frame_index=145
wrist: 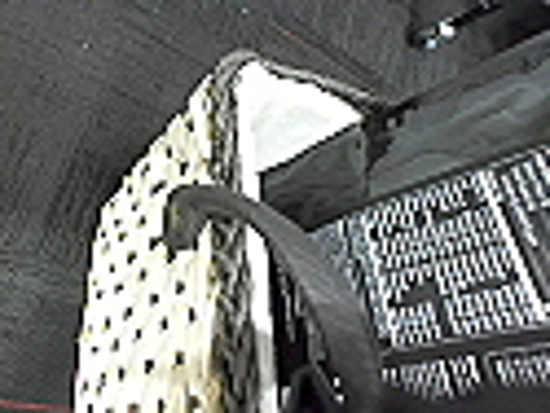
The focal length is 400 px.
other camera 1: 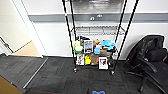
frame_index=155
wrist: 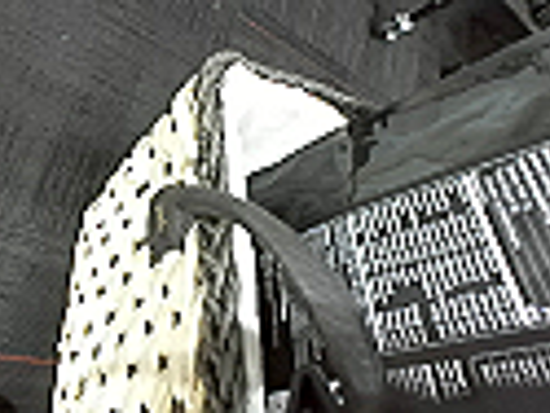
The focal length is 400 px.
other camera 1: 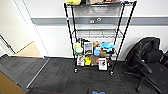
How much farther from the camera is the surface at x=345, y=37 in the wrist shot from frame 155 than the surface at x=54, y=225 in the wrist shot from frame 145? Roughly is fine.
55 centimetres
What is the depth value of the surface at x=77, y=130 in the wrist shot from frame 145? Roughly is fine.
about 70 centimetres
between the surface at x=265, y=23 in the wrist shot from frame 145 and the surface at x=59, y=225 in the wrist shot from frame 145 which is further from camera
the surface at x=265, y=23 in the wrist shot from frame 145
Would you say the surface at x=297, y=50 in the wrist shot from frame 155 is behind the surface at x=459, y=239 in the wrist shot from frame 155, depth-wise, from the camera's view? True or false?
true
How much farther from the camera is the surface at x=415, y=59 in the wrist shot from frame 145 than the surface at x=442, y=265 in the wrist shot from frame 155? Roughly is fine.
117 centimetres
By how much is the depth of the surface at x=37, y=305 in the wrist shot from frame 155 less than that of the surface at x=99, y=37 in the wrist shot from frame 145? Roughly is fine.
12 centimetres
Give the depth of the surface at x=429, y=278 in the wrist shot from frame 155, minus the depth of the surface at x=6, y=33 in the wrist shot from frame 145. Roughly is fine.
-47 centimetres
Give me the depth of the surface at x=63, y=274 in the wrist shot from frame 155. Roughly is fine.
about 66 centimetres
